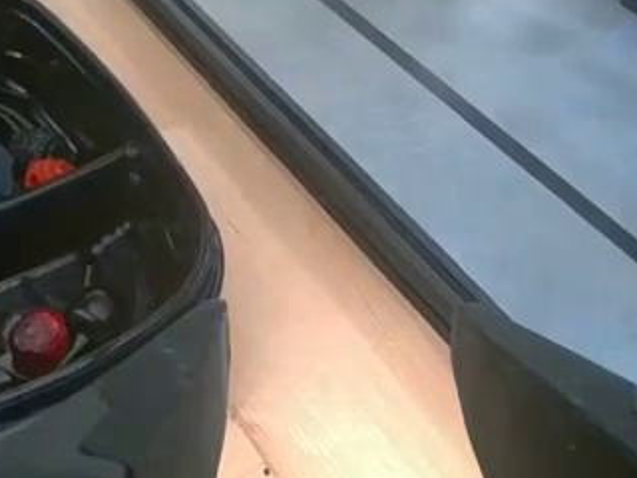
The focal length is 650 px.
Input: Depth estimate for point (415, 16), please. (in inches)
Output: approximately 87.6 inches
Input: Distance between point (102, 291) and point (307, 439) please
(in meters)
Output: approximately 0.099 meters
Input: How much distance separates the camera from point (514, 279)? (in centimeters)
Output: approximately 153.7 centimeters
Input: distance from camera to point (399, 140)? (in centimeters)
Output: approximately 177.7 centimeters
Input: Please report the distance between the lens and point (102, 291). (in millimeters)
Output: approximately 253 millimeters
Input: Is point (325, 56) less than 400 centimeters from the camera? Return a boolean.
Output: true
